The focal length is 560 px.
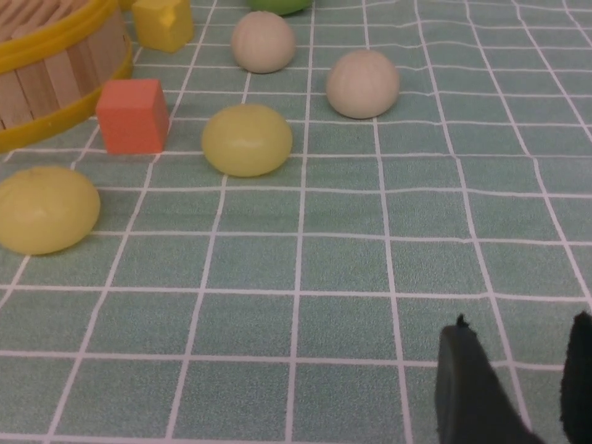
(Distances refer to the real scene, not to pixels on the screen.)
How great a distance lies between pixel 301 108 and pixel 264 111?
7.2 centimetres

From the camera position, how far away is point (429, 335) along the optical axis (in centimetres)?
26.0

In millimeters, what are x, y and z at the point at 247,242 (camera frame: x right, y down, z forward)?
(-27, 11, 308)

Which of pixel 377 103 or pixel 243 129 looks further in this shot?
pixel 377 103

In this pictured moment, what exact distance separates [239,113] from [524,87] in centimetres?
22.4

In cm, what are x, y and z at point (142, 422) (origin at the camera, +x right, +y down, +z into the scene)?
(-6.4, 8.3, 23.2)

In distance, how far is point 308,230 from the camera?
12.33 inches

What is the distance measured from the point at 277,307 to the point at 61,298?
0.108 meters

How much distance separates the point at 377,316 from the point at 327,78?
0.761 ft

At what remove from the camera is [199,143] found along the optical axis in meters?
0.377

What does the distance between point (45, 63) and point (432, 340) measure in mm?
290

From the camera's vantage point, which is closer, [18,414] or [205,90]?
[18,414]

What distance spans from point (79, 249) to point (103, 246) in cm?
1.3

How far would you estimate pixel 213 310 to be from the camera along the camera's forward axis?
0.897 feet

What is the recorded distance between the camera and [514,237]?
1.000 feet

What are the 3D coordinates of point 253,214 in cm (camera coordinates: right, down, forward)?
(-2.4, -0.4, 32.4)

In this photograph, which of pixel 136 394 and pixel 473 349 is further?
pixel 136 394

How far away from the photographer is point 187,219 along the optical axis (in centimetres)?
32.2

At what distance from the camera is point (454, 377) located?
9.1cm

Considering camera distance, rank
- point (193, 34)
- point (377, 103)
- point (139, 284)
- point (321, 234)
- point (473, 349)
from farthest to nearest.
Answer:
point (193, 34) → point (377, 103) → point (321, 234) → point (139, 284) → point (473, 349)

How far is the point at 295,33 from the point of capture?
0.493 meters

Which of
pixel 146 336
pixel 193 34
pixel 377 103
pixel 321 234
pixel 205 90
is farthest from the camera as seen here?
pixel 193 34

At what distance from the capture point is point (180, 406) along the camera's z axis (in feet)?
0.778
